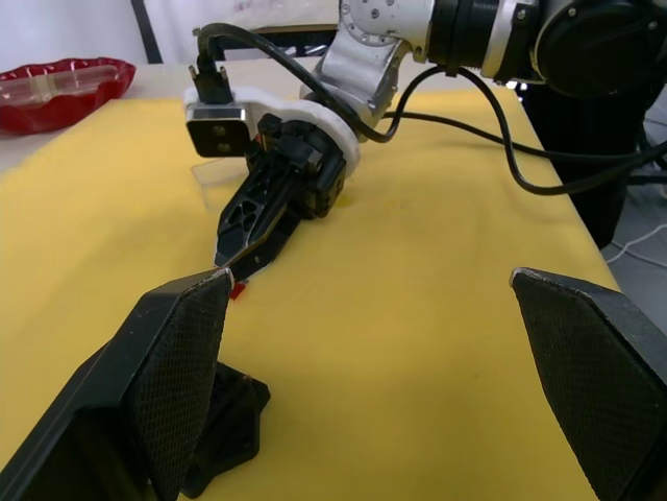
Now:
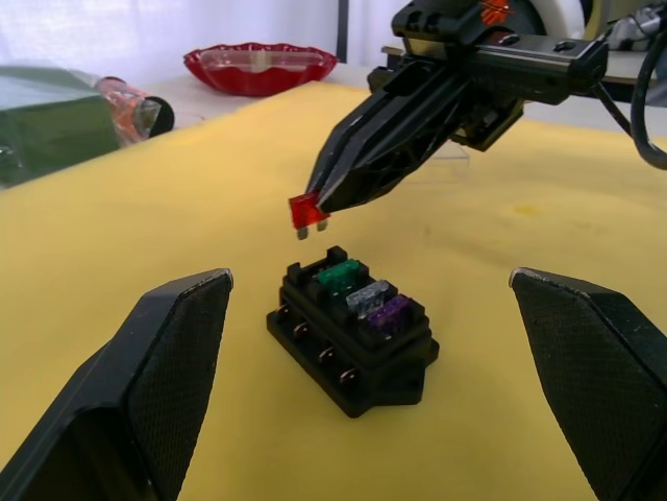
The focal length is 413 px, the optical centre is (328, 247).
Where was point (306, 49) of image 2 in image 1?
[98, 61]
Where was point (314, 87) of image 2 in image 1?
[114, 107]
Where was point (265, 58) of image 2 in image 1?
[48, 84]
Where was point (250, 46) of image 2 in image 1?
[28, 70]
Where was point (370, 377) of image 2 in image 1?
[198, 456]
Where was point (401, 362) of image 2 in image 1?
[228, 427]
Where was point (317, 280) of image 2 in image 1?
hidden
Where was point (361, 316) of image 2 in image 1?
hidden
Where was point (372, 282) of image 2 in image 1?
hidden
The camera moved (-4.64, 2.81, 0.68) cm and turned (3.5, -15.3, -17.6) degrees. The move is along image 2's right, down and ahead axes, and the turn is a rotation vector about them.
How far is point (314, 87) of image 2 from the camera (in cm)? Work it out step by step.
Match in image 1: (114, 107)
Lens distortion: small
Without the rotation = (114, 107) rotated by (-3.5, 15.3, 17.6) degrees = (283, 108)
Parallax in x = 283 − 314 = -31 px
Pixels from centre = 283 − 328 = -45 px
Depth = (focal length × move right − pixels from centre × move ahead) ÷ parallax = (413 × (-4.64) − (-45) × 0.68) ÷ (-31) = (-1916.32 − (-30.6)) ÷ (-31) = -1885.72 ÷ (-31) = 60.8 cm
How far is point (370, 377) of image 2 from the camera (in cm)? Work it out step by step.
Match in image 1: (198, 456)
Lens distortion: small
Without the rotation = (198, 456) rotated by (-3.5, 15.3, 17.6) degrees = (251, 442)
Parallax in x = 251 − 370 = -119 px
Pixels from centre = 251 − 328 = -77 px
Depth = (focal length × move right − pixels from centre × move ahead) ÷ parallax = (413 × (-4.64) − (-77) × 0.68) ÷ (-119) = (-1916.32 − (-52.36)) ÷ (-119) = -1863.96 ÷ (-119) = 15.7 cm
